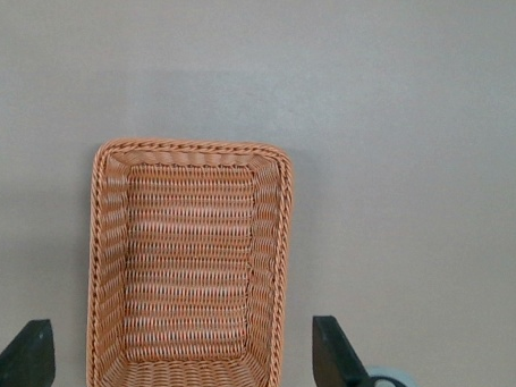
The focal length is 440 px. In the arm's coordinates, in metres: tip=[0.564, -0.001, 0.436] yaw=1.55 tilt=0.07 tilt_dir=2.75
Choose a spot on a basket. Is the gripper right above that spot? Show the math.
Basket: pixel (191, 215)
Where the gripper would land: (193, 194)
Gap right in the picture ≈ -0.003 m
Gap up in the picture ≈ -0.029 m
Picture right, in the arm's axes = (cos(yaw), sin(yaw)) = (cos(1.55), sin(1.55)) = (0.021, 1.000)
Picture up, in the arm's axes = (-sin(yaw), cos(yaw)) = (-1.000, 0.021)
Move = gap right × picture right + gap up × picture up = -0.003 × (0.021, 1.000) + (-0.029) × (-1.000, 0.021) = (0.029, -0.004) m
Target = tip + move = (0.564, -0.001) + (0.029, -0.004) = (0.593, -0.005) m
Length of the move = √(0.029² + (-0.004)²) = 0.029 m
Lined up (within 0.02 m)? 0.029 ≥ 0.02, so no
